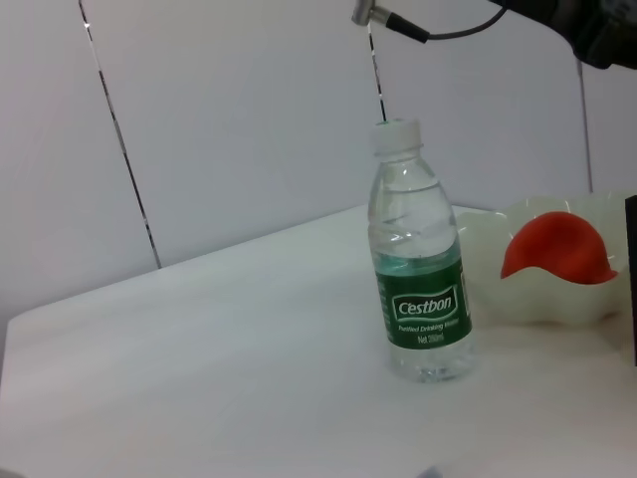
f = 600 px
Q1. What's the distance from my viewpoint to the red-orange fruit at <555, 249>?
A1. Roughly 0.467 metres

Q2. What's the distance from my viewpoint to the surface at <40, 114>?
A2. Roughly 0.784 metres

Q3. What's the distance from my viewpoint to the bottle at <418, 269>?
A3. Roughly 0.387 metres

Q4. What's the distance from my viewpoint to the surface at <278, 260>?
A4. Roughly 0.788 metres

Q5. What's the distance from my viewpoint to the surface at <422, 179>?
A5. Roughly 0.383 metres

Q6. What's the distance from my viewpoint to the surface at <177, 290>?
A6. Roughly 0.749 metres

